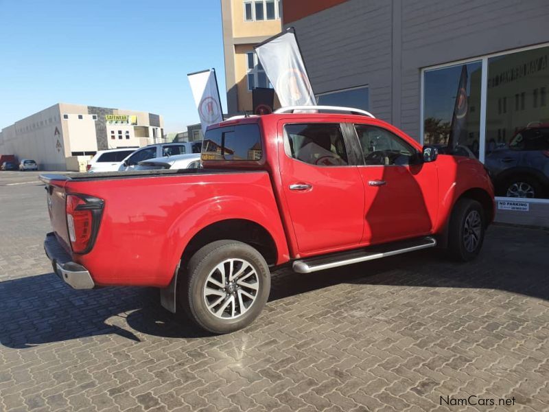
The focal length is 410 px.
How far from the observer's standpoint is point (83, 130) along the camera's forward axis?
5681 cm

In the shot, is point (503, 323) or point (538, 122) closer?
point (503, 323)

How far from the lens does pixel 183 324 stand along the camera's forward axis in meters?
3.93

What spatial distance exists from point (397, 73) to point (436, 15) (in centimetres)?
136

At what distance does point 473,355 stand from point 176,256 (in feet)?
8.08

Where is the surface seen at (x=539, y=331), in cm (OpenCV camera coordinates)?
(228, 107, 349)

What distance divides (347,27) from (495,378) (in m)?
9.31

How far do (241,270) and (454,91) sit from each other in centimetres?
713

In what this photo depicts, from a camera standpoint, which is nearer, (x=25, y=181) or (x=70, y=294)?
(x=70, y=294)

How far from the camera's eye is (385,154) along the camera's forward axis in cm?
471

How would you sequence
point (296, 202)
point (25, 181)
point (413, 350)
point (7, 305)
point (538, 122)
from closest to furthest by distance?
point (413, 350) → point (296, 202) → point (7, 305) → point (538, 122) → point (25, 181)

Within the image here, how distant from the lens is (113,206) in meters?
3.09

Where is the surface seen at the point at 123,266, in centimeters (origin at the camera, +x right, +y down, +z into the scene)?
(-118, 48, 320)

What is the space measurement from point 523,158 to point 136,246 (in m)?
7.46

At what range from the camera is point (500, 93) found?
804cm

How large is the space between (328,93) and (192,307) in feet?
29.3

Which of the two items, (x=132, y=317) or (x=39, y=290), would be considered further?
(x=39, y=290)

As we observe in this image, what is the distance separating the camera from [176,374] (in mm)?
3043

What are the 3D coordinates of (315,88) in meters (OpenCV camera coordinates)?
(1.14, -3.30, 11.41)

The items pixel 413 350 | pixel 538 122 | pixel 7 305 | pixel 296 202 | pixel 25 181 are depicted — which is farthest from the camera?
pixel 25 181

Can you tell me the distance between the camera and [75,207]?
306cm

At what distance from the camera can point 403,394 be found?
2695 millimetres

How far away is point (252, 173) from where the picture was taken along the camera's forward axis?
376cm
